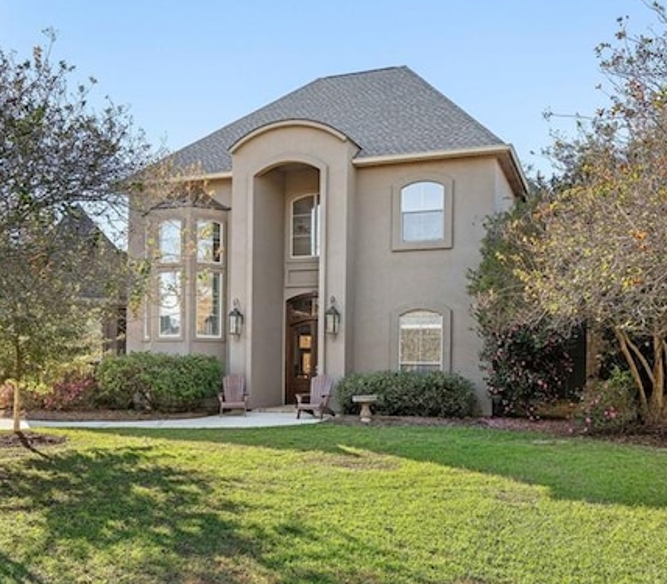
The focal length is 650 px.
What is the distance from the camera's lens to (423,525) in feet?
21.1

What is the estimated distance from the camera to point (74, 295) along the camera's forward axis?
844 cm

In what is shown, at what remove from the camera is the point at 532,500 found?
7.57 meters

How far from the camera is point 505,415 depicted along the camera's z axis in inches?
665

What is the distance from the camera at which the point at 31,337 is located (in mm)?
10948

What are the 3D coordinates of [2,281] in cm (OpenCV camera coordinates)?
(-363, -12, 702)

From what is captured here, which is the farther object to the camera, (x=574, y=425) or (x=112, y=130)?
(x=574, y=425)

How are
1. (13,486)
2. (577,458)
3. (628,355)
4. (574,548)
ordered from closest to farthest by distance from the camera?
(574,548)
(13,486)
(577,458)
(628,355)

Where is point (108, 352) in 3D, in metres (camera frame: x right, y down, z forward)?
(-6.23, 1.69, 17.68)

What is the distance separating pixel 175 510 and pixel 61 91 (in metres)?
5.18

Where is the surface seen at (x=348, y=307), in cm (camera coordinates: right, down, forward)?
(39, 45, 1794)

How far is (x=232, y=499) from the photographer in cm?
742

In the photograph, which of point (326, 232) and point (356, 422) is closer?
point (356, 422)

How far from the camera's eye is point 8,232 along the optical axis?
7.06m

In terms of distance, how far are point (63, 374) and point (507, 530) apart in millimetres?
8997

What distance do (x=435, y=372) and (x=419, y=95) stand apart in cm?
890

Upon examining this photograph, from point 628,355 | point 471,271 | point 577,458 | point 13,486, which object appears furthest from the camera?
point 471,271

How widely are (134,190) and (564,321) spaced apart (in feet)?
28.8

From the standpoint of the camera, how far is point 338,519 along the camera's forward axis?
259 inches

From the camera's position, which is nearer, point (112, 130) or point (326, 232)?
point (112, 130)

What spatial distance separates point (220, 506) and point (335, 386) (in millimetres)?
10228

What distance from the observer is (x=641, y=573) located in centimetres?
519

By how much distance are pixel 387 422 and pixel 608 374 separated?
19.9 ft
